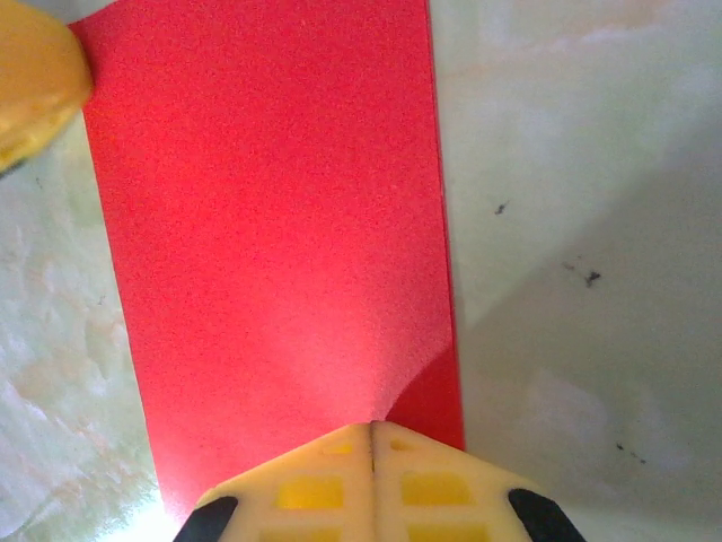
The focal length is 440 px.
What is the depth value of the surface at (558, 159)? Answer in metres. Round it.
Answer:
0.06 m, roughly.
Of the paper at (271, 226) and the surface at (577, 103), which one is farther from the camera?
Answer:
The paper at (271, 226).
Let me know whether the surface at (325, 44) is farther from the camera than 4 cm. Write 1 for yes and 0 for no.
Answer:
1
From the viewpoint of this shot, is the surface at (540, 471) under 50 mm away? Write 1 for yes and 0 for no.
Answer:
0
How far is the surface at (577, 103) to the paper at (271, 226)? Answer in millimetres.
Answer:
Straight line: 61 mm.
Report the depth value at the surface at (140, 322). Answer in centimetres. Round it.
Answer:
The surface at (140, 322) sits about 13 cm away.
